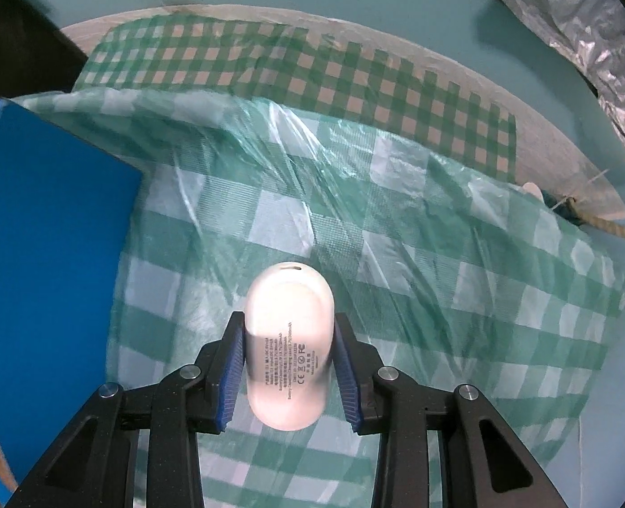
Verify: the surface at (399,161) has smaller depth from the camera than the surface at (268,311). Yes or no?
No
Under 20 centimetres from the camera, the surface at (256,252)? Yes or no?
Yes
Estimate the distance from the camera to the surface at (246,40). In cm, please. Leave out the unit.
45.2
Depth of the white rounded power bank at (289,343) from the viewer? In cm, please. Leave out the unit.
9.7
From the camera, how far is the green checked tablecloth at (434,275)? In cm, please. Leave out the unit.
15.4
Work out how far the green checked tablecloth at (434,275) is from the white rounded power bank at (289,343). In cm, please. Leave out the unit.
10.1
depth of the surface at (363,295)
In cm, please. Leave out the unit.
15.1
